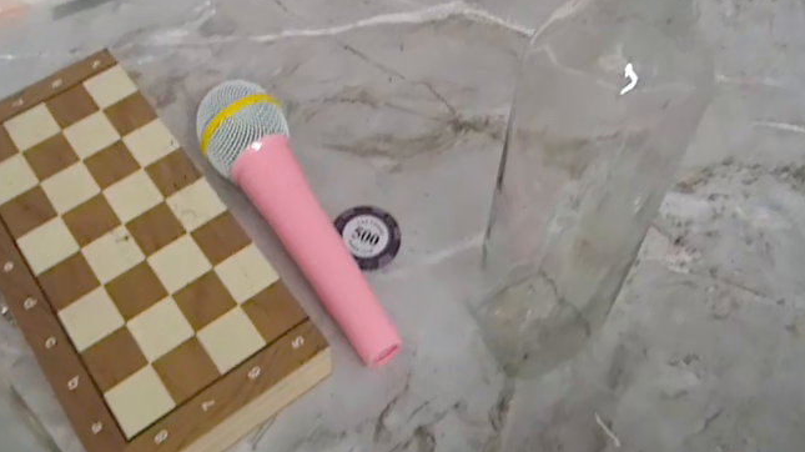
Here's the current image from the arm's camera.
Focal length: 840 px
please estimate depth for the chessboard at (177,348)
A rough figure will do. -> around 16 in
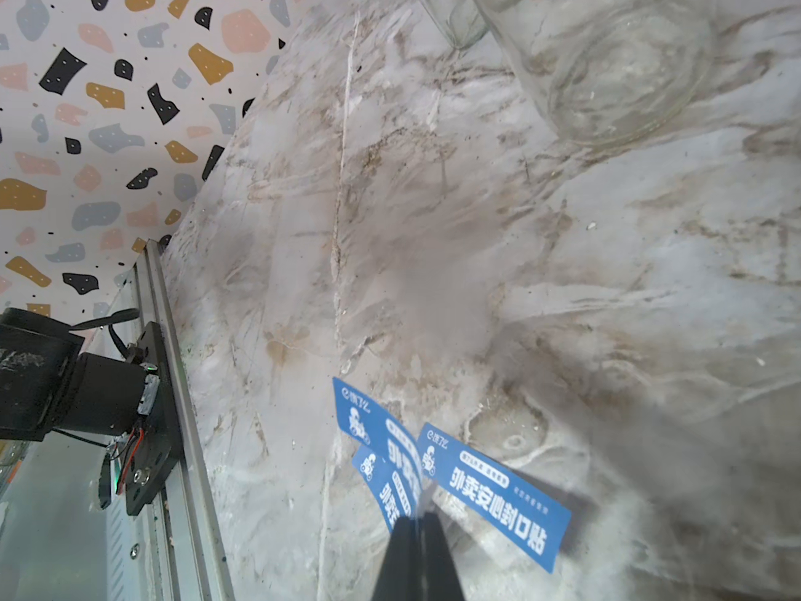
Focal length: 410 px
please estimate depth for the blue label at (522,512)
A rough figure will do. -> around 6 in
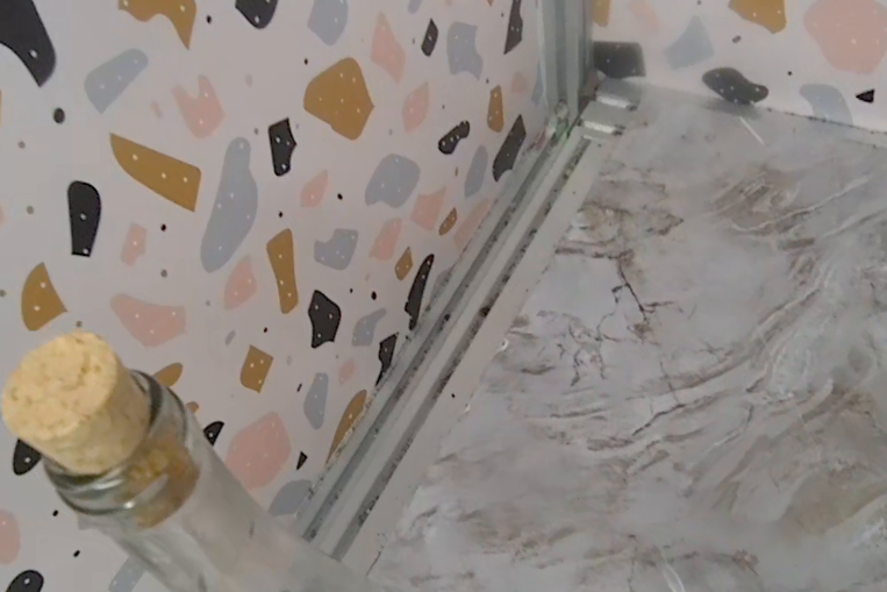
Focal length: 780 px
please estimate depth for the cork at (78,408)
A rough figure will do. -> around 5 in
